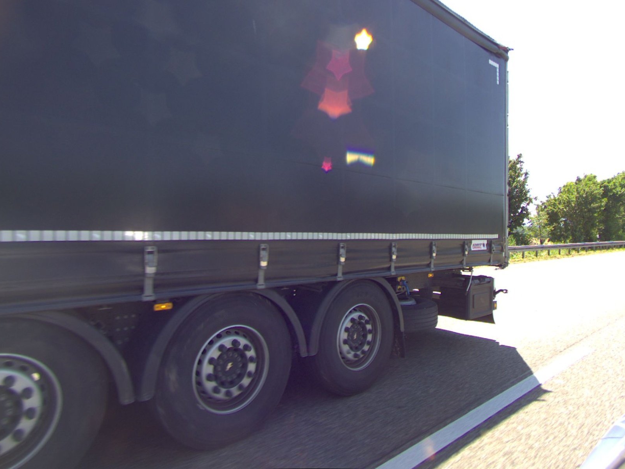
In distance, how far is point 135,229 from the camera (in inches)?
83.7

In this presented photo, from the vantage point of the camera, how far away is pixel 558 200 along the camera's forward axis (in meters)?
39.3

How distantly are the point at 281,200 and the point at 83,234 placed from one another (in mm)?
1322

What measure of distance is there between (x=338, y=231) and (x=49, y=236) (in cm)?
193

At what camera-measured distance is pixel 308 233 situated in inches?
115

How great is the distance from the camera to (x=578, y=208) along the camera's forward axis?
130ft

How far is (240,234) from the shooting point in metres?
2.54

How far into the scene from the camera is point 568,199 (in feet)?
131

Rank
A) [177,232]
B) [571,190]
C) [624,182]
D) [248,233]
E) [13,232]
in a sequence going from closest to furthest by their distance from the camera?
1. [13,232]
2. [177,232]
3. [248,233]
4. [571,190]
5. [624,182]

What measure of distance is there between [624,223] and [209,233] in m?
60.7

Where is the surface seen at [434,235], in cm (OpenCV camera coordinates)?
(131, 1, 416)

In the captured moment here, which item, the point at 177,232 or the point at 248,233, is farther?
the point at 248,233

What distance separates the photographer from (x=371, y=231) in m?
3.41

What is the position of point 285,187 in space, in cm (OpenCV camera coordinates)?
(-20, -34, 291)

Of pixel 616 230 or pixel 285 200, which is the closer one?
pixel 285 200

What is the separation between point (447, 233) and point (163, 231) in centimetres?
316

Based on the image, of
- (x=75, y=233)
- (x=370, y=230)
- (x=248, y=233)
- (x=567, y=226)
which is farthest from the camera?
(x=567, y=226)

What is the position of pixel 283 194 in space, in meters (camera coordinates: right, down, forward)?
(-0.22, -0.29, 2.89)

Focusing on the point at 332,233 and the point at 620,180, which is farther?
the point at 620,180

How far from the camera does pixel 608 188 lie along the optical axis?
39325mm

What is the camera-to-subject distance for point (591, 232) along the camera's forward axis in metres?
42.8

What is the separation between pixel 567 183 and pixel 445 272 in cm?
5092

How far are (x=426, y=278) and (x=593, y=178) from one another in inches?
1860
